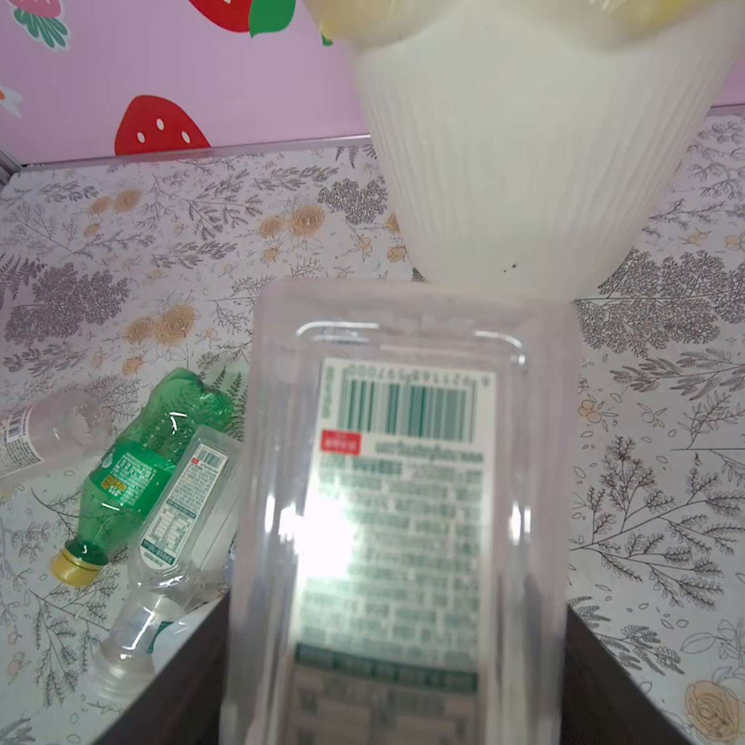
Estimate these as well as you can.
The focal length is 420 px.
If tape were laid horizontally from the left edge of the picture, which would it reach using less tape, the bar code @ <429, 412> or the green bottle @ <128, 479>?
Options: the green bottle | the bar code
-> the green bottle
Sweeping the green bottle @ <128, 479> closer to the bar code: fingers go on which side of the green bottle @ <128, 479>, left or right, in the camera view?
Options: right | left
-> left
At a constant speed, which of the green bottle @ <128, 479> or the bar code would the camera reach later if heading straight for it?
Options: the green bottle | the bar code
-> the green bottle
